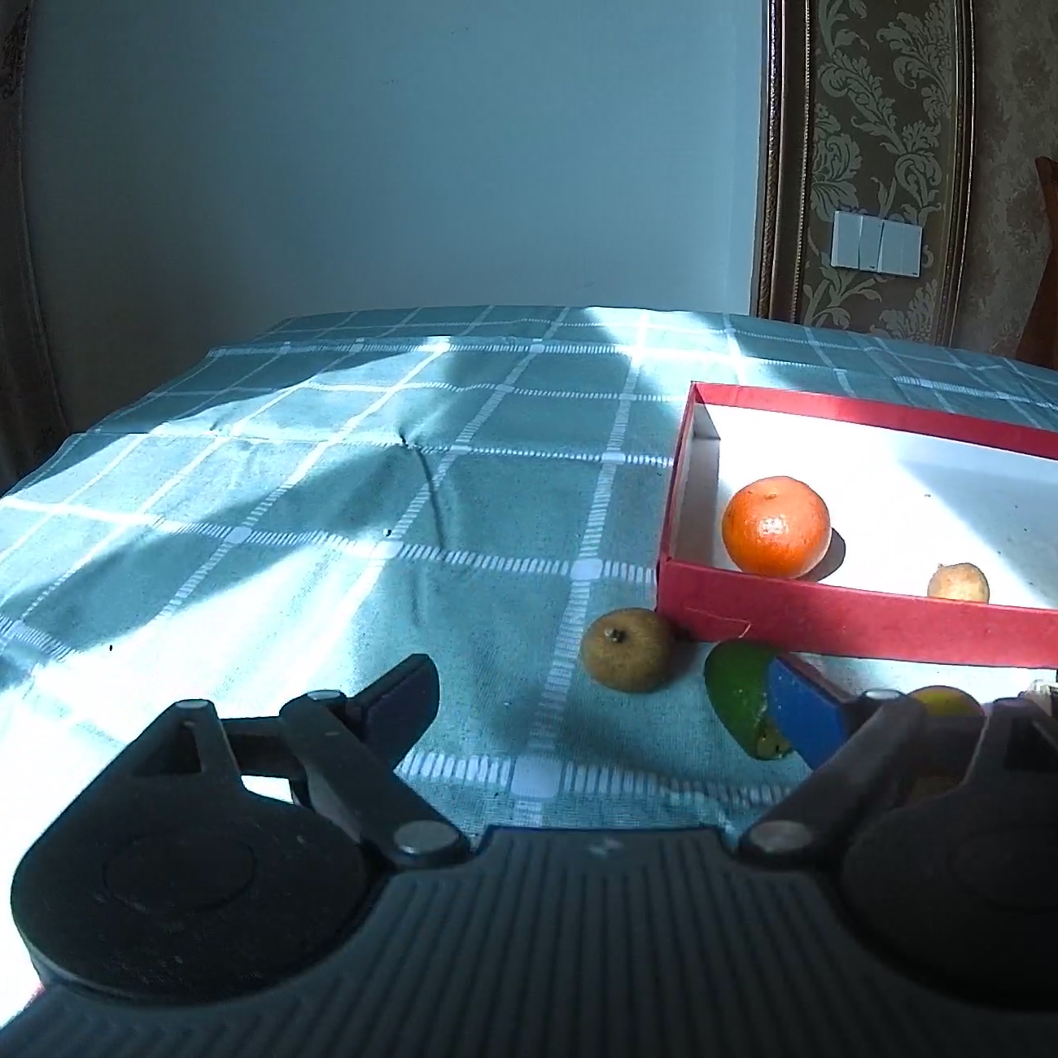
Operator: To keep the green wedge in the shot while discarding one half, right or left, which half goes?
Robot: Left
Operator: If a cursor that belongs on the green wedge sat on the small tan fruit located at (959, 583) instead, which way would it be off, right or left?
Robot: Right
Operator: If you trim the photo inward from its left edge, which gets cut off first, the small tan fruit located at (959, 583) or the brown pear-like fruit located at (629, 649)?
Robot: The brown pear-like fruit
